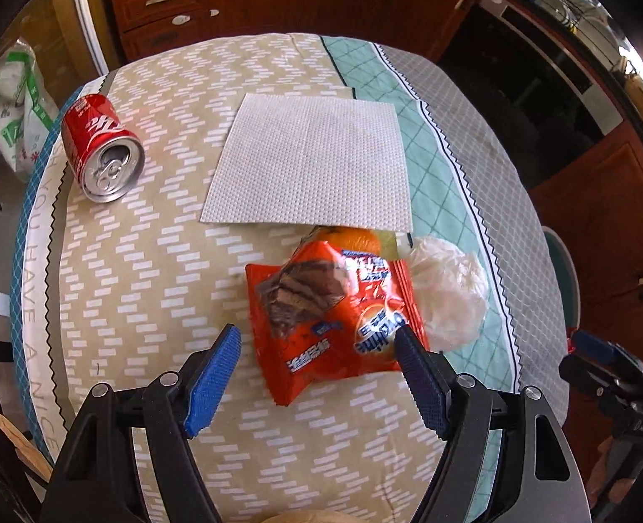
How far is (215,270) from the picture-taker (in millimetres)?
162

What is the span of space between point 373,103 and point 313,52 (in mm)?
120

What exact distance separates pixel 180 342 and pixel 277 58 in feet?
1.05

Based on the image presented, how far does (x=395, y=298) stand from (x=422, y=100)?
0.890 feet

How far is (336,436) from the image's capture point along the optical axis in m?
0.14

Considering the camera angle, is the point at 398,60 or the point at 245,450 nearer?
the point at 245,450

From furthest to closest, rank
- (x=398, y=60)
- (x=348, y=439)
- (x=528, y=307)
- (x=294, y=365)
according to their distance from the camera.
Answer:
1. (x=398, y=60)
2. (x=528, y=307)
3. (x=348, y=439)
4. (x=294, y=365)

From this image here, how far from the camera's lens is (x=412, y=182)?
0.694ft

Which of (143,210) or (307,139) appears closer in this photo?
(143,210)

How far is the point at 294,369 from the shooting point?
122 mm

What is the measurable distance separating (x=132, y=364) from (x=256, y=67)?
1.038 feet

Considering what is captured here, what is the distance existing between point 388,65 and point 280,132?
0.711ft

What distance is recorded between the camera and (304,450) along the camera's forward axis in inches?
5.37

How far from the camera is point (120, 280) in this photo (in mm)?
146

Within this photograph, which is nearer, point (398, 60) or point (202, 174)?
point (202, 174)

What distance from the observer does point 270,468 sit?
0.421ft

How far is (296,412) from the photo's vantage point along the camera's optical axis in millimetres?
144

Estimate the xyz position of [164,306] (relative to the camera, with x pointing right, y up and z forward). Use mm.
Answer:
(-106, -30, 149)

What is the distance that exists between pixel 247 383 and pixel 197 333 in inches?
1.79

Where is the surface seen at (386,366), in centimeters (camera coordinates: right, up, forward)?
(3.2, -5.2, 11.7)

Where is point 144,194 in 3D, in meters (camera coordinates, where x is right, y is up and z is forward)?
(-0.143, 0.055, 0.167)

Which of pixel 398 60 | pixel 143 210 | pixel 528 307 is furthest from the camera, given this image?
pixel 398 60

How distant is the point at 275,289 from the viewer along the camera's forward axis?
0.13m
